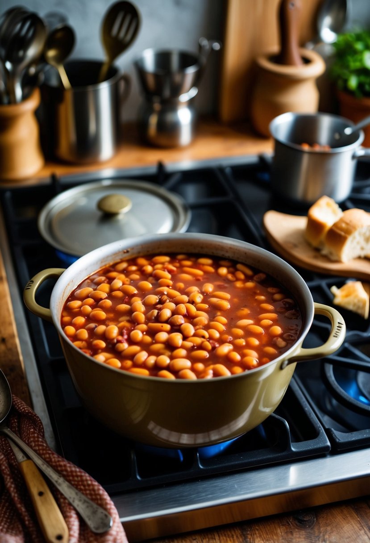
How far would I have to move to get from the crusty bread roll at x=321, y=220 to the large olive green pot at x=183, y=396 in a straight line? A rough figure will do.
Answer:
Approximately 0.4 meters
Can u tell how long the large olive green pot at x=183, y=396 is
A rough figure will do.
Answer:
Approximately 0.3 meters
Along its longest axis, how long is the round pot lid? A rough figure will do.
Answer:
Approximately 0.2 meters
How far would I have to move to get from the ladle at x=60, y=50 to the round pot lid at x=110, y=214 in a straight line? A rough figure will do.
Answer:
Approximately 0.3 meters
